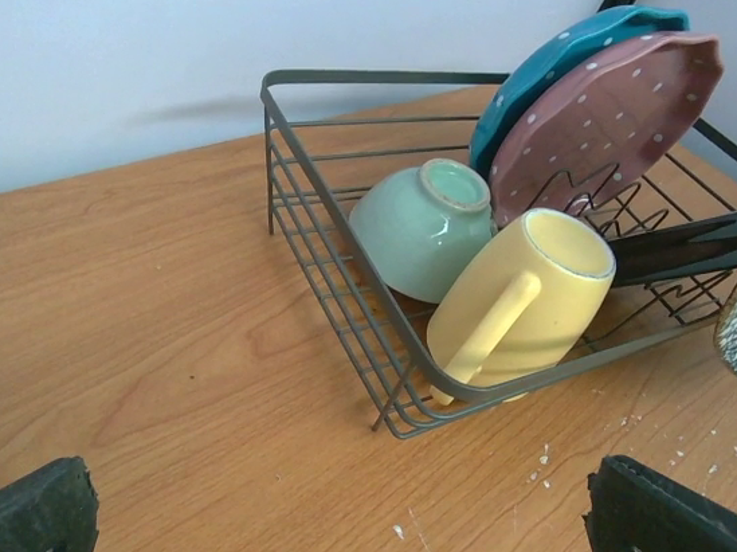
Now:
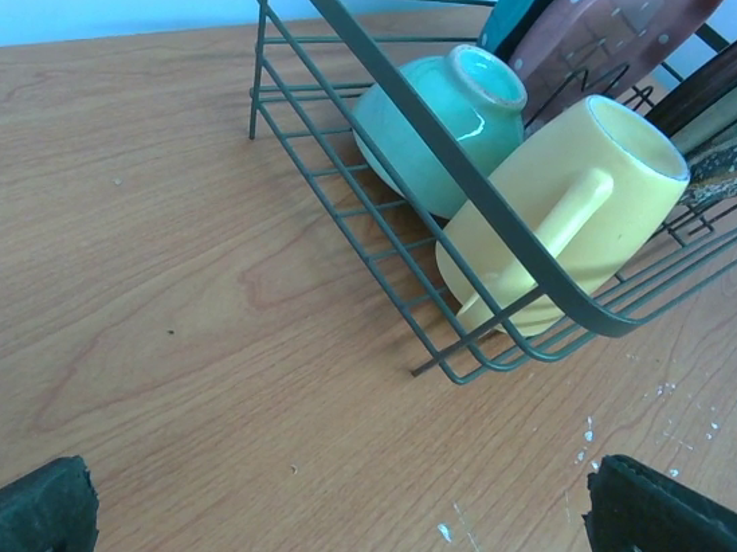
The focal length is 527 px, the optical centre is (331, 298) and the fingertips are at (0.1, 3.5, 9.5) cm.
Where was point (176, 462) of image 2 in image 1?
[190, 470]
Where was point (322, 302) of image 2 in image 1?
[310, 352]
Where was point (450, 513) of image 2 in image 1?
[405, 517]
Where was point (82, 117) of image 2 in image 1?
[136, 220]
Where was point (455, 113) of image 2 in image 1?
[423, 218]
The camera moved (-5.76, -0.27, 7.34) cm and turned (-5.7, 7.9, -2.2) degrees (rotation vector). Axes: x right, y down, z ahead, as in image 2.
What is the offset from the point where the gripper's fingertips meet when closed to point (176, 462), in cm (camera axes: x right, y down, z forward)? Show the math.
Same point in image 1: (190, 470)
Lens distortion: small
Without the rotation = (190, 470) rotated by (5.7, -7.9, 2.2) degrees = (108, 413)
Disparity in x = 108 − 176 = -68 px
Pixels from centre = 108 − 331 = -223 px
Depth = (focal length × move right − pixels from centre × move ahead) ÷ disparity = (527 × (-5.76) − (-223) × 7.34) ÷ (-68) = (-3035.52 − (-1636.82)) ÷ (-68) = -1398.7 ÷ (-68) = 20.6 cm
Right of the camera = (x − centre x) × depth ÷ focal length = (176 − 331) × 20.6 ÷ 527 = -6.1 cm
Down from the camera = (y − centre y) × depth ÷ focal length = (462 − 298) × 20.6 ÷ 527 = 6.4 cm
Offset = (right, down, depth) − fingertips = (-6.1, 6.4, 20.6) − (0.1, 3.5, 9.5) = (-6.2, 2.9, 11.1) cm
Would closing now pinch that exact spot? no
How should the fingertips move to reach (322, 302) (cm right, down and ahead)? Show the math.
Same point in image 1: (310, 352)
Lens distortion: small
Without the rotation = (310, 352) rotated by (5.7, -7.9, 2.2) degrees = (236, 297)
Disparity in x = 236 − 322 = -86 px
Pixels from centre = 236 − 331 = -95 px
Depth = (focal length × move right − pixels from centre × move ahead) ÷ disparity = (527 × (-5.76) − (-95) × 7.34) ÷ (-86) = (-3035.52 − (-697.3)) ÷ (-86) = -2338.22 ÷ (-86) = 27.2 cm
Right of the camera = (x − centre x) × depth ÷ focal length = (322 − 331) × 27.2 ÷ 527 = -0.5 cm
Down from the camera = (y − centre y) × depth ÷ focal length = (302 − 298) × 27.2 ÷ 527 = 0.2 cm
Offset = (right, down, depth) − fingertips = (-0.5, 0.2, 27.2) − (0.1, 3.5, 9.5) = (-0.6, -3.3, 17.7) cm
Would closing now pinch that exact spot? no
